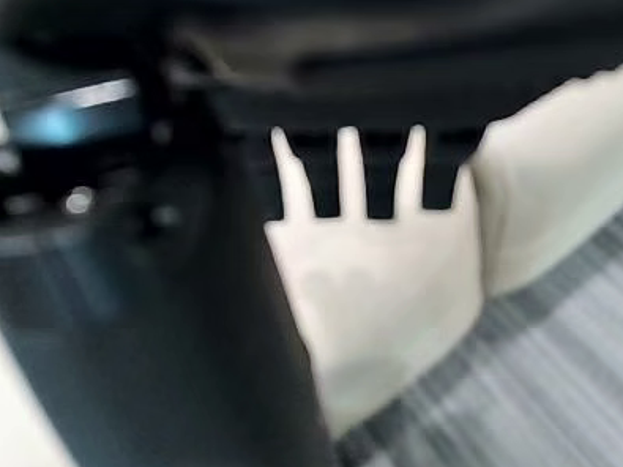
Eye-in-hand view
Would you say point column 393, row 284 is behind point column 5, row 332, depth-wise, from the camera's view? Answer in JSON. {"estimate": true}
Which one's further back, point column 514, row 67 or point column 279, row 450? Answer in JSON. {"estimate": "point column 279, row 450"}
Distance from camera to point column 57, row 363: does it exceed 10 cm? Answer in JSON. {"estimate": false}
